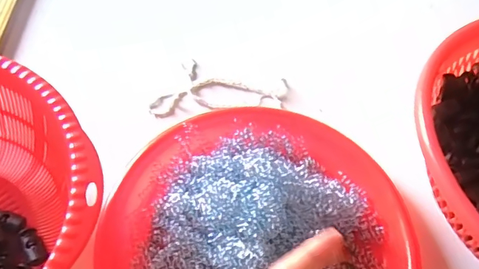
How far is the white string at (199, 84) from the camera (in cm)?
42.4
